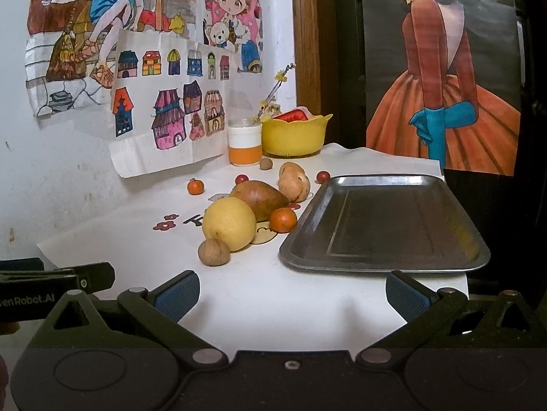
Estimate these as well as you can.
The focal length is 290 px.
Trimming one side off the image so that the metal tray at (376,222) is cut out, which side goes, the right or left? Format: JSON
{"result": "right"}
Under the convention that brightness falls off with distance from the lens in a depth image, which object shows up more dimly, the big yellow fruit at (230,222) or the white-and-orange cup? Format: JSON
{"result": "the white-and-orange cup"}
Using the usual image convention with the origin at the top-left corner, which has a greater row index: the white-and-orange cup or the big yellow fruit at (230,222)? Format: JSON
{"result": "the big yellow fruit"}
